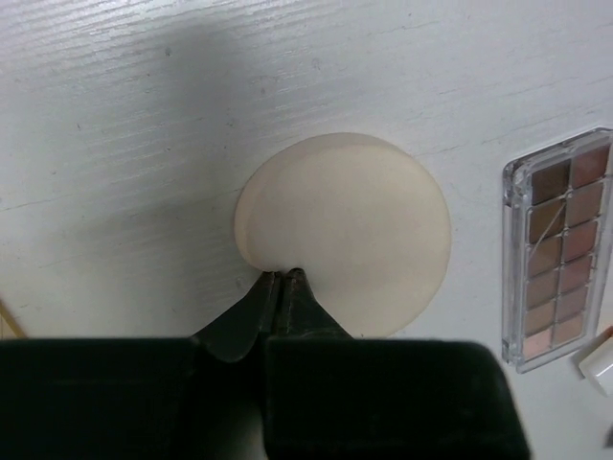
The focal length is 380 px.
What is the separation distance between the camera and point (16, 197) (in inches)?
4.56

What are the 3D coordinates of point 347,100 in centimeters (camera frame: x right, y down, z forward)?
(1.6, -4.5, 12.8)

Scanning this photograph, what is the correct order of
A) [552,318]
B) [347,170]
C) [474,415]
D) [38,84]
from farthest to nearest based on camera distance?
[552,318] > [347,170] > [38,84] > [474,415]

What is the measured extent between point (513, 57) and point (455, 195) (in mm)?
54

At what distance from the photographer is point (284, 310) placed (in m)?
0.098

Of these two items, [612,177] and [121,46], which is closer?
[121,46]

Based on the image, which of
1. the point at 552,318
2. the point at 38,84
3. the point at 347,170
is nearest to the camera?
the point at 38,84

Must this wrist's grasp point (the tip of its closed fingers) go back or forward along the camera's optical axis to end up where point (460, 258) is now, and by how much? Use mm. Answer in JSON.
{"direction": "forward", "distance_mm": 24}

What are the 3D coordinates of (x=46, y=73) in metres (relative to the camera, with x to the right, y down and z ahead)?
(-0.070, -0.045, 0.103)

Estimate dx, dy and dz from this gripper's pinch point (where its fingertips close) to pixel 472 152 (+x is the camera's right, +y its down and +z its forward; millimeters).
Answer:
(75, -49, 0)

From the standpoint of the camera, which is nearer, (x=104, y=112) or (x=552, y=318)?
(x=104, y=112)

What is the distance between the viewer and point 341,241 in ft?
0.477

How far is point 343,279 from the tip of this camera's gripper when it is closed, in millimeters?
24

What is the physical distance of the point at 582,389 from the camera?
26.1 centimetres

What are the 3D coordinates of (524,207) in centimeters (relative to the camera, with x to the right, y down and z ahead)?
(10.1, -1.2, 16.7)

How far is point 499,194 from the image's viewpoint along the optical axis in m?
0.162

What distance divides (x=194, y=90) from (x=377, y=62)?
0.198 ft

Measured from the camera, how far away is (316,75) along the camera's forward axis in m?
0.121

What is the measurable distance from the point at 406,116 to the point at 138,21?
0.299 ft

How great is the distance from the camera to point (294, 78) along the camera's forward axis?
0.394 feet

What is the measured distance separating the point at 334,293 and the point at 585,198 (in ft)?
0.414

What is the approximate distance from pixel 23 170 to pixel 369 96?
4.43 inches

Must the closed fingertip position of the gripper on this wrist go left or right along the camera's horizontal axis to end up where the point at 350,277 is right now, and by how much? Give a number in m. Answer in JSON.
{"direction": "right", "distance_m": 0.026}

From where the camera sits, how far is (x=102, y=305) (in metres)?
0.140

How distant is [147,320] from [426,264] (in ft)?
0.382

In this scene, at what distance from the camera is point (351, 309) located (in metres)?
0.162

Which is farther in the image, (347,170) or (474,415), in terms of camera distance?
(347,170)
